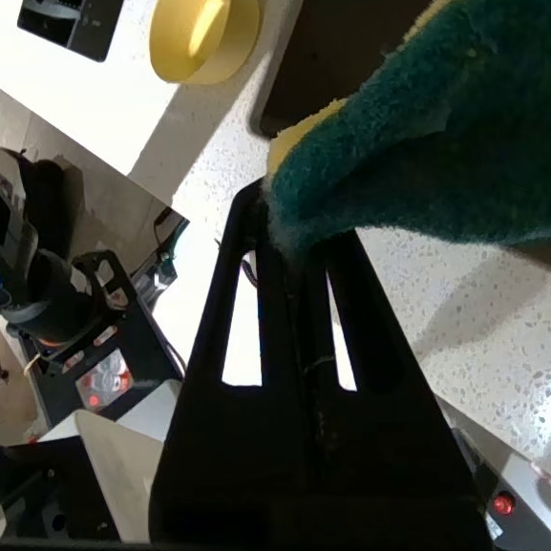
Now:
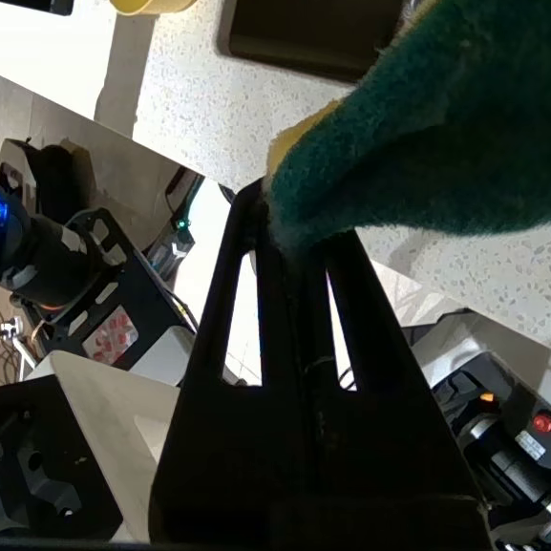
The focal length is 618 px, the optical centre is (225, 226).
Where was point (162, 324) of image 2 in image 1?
[159, 375]
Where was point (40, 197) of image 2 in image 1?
[28, 208]
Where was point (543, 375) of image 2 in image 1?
[507, 460]
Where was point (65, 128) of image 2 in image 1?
[60, 146]
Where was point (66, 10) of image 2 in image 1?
[99, 55]
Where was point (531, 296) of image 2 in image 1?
[526, 415]
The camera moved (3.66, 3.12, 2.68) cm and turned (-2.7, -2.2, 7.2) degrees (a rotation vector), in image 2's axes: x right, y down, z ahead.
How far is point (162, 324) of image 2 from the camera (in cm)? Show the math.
Match in image 1: (159, 375)
Lens distortion: small
With the camera's turn undone = (159, 375) rotated by (2.7, 2.2, -7.2) degrees = (201, 350)
Shift in x = 201 - 162 = 39 px
Pixels from centre = 201 - 225 = -24 px
Depth = (focal length * move right - pixels from centre * move ahead) / shift = (618 * 3.66 - (-24) * 2.68) / 39 = (2261.88 - (-64.32)) / 39 = 2326.2 / 39 = 59.6 cm
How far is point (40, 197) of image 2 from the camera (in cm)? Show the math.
Match in image 1: (28, 208)
Lens distortion: small
With the camera's turn undone = (28, 208) rotated by (2.7, 2.2, -7.2) degrees = (51, 202)
Shift in x = 51 - 40 = 11 px
Pixels from centre = 51 - 225 = -174 px
Depth = (focal length * move right - pixels from centre * move ahead) / shift = (618 * 3.66 - (-174) * 2.68) / 11 = (2261.88 - (-466.32)) / 11 = 2728.2 / 11 = 248.0 cm
